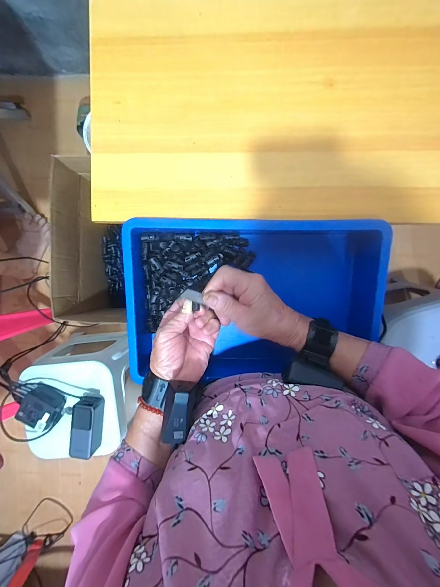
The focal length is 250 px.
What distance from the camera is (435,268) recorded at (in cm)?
91.1

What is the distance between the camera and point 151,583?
0.20 metres

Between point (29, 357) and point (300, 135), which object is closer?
point (300, 135)

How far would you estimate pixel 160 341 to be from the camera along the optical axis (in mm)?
316

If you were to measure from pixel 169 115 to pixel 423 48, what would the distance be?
346mm

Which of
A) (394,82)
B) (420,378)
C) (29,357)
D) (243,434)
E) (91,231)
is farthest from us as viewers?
(29,357)

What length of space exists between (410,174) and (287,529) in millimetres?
422

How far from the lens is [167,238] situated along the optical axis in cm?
39.0

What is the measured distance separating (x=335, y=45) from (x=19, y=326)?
0.96 meters

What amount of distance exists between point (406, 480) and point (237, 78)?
480 millimetres

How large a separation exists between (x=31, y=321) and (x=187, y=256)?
0.69 metres

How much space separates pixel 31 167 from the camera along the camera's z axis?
0.89 metres

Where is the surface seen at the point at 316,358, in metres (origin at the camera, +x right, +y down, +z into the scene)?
(0.123, 0.082, 0.319)

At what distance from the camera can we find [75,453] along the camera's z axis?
0.59m

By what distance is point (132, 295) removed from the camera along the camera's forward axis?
1.199 feet

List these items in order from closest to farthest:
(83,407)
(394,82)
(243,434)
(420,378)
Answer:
1. (243,434)
2. (420,378)
3. (394,82)
4. (83,407)

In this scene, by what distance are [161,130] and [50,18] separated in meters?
0.79

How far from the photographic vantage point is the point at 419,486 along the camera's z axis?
0.20 m

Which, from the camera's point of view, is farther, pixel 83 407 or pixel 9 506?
pixel 9 506

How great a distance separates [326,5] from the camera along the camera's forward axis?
32.9 cm

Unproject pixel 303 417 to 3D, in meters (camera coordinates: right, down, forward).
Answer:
(0.089, 0.131, 0.267)

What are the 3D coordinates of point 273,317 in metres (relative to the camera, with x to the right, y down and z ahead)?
(0.066, 0.030, 0.311)

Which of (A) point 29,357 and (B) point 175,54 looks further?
(A) point 29,357
